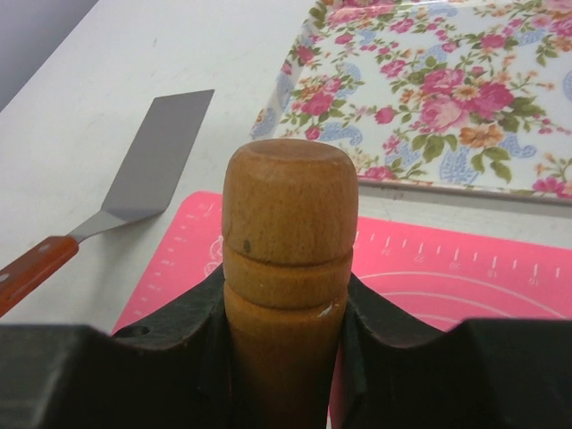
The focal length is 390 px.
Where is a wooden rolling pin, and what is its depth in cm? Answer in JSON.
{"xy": [291, 189], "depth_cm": 7.0}
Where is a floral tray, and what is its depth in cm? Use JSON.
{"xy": [473, 96], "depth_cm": 25.3}
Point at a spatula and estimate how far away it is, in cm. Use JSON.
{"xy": [138, 196], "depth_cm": 30.8}
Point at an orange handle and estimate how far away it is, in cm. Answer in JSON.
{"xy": [2, 290], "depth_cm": 21.5}
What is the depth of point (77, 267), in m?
0.290
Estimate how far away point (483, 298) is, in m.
0.193
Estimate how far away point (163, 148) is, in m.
0.330
